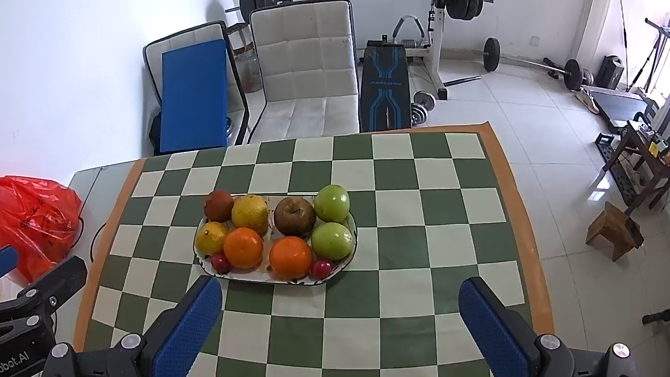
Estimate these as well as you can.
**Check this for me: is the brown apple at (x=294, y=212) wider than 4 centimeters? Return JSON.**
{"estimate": true}

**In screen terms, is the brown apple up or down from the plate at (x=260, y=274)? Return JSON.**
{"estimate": "up"}

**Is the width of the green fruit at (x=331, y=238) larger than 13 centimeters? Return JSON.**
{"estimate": false}

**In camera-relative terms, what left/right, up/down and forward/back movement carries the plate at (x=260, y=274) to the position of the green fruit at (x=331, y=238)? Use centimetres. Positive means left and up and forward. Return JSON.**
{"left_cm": -11.0, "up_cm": 6.2, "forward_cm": -2.0}

